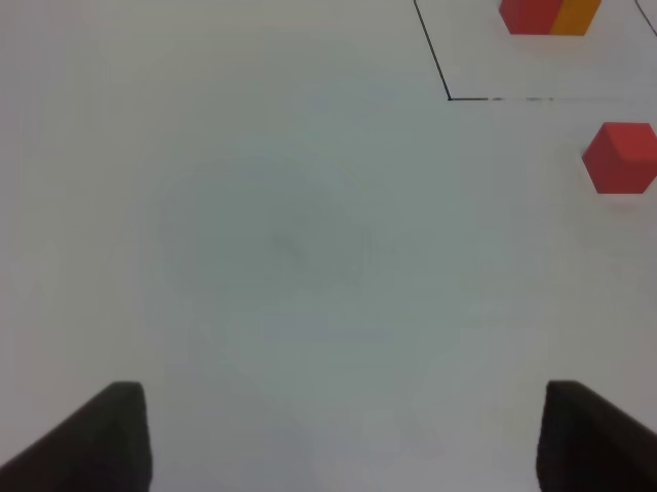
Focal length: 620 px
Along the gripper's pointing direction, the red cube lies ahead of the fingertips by 350 millimetres.
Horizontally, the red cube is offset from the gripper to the right.
